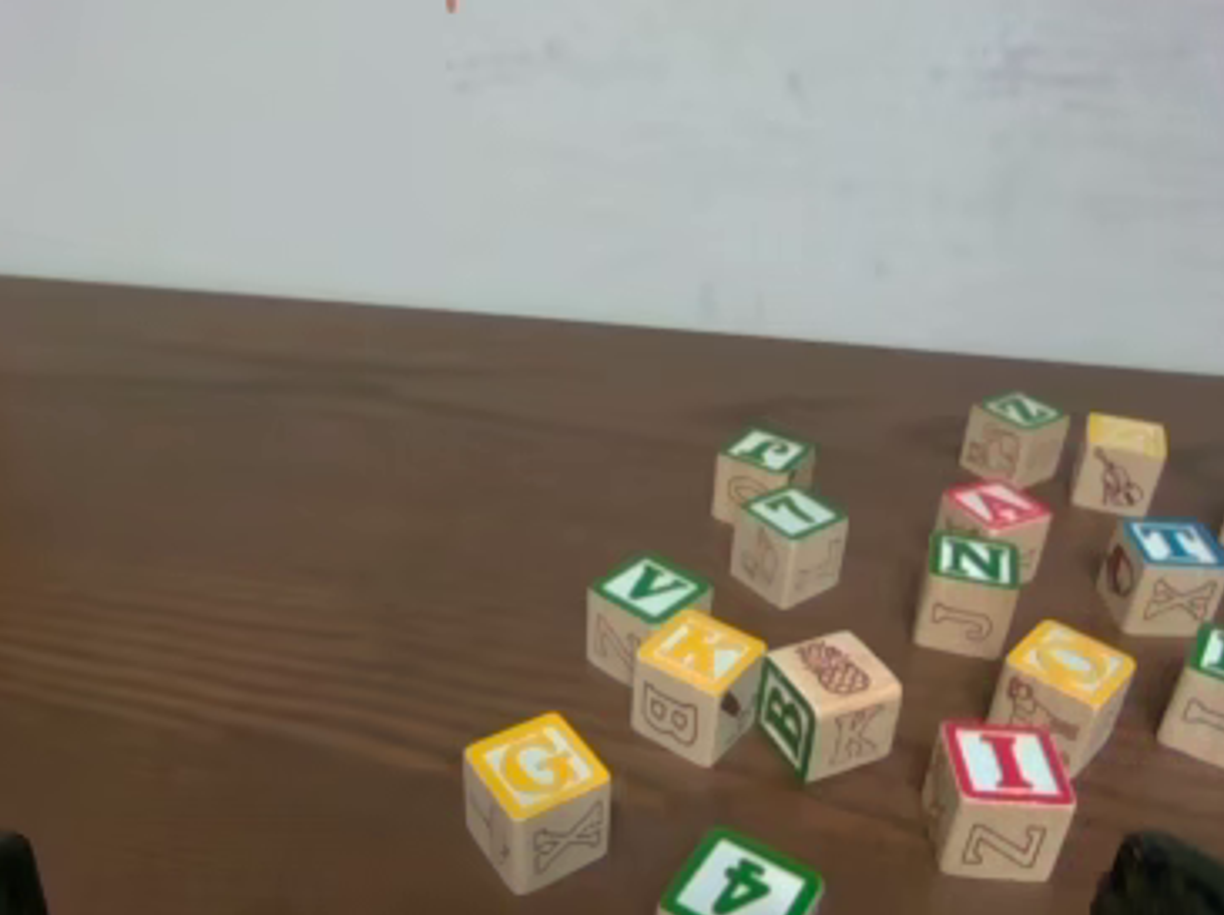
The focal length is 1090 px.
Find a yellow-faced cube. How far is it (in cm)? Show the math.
Position in the image: (534, 772)
Edges: (504, 732), (573, 870)
Size in the image = √((573 - 504)² + (870 - 732)²) = 154 px
Physical size ≈ 4.1 cm
Depth = focal length · physical size / size in the image = 1090 · 4.1 / 154 = 29.0 cm
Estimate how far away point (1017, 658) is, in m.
0.327
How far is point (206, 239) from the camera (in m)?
0.645
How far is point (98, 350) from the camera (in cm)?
58.7
